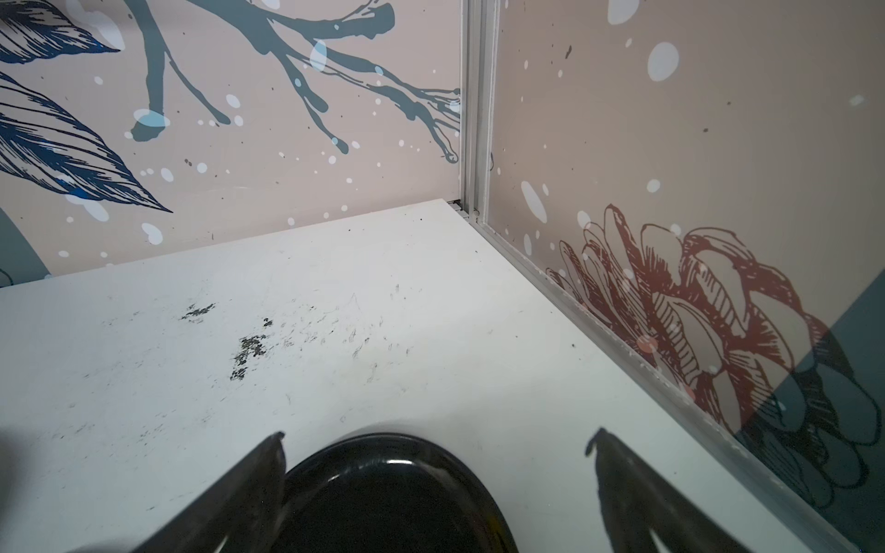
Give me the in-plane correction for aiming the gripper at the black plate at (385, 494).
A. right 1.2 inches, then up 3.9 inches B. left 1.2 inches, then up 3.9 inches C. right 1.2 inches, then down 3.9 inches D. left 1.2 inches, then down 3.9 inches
D
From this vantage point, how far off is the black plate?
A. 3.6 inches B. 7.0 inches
B
